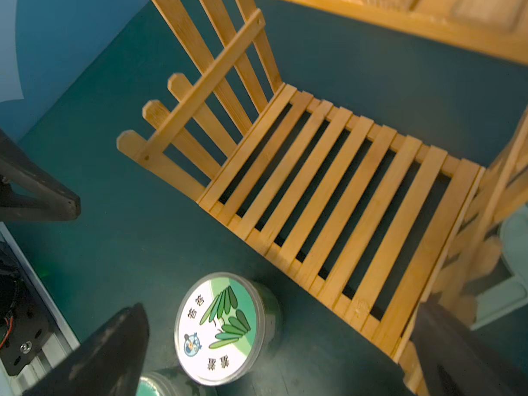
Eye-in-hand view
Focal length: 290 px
How far forward of the tool tip is the lid at (217, 344), along the tool axis? No need to be exact.
4 in

To get the tool pointing straight at the lid at (217, 344), which way do I go and by how much? No need to be exact.
left: 2 in, then down: 6 in

